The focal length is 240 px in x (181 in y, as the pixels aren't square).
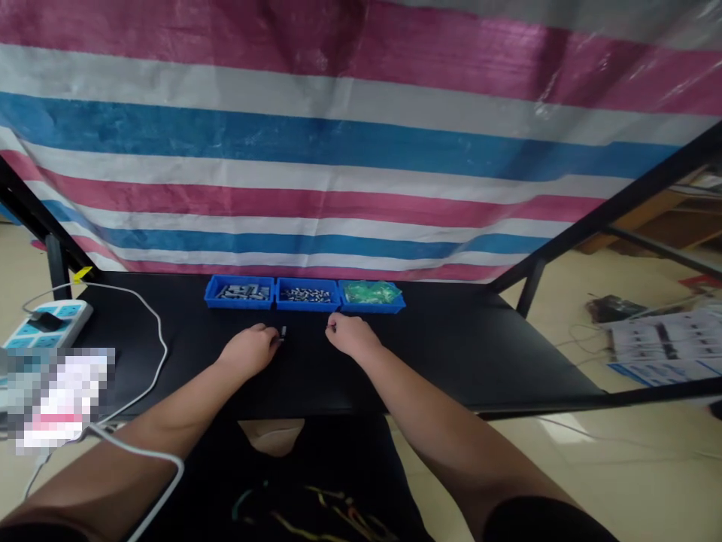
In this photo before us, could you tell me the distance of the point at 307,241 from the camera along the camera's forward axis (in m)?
0.527

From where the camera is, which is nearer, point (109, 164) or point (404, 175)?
point (109, 164)

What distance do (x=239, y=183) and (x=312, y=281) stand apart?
1.109 ft

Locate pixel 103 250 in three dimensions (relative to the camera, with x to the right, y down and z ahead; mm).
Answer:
(-687, -74, 473)

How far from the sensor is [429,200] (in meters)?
0.515

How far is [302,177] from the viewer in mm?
388

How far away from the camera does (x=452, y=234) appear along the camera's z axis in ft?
2.008

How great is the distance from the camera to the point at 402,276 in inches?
29.59

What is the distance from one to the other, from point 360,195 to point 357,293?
277mm

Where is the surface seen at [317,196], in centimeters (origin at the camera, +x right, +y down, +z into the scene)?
(-8.0, -18.1, 42.9)

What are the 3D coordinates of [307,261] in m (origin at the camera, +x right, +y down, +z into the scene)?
(-0.136, -0.033, 0.588)

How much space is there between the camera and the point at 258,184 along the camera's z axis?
368 mm

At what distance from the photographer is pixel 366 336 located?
44.8cm

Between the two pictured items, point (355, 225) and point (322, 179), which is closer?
point (322, 179)

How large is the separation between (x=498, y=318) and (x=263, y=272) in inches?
27.41

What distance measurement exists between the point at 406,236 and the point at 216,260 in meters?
0.447

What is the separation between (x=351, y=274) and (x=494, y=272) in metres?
0.455

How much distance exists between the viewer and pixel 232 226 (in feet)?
1.404

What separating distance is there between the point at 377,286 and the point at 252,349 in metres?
0.346

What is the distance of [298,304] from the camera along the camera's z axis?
0.520 meters

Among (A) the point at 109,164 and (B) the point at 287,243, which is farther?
(B) the point at 287,243
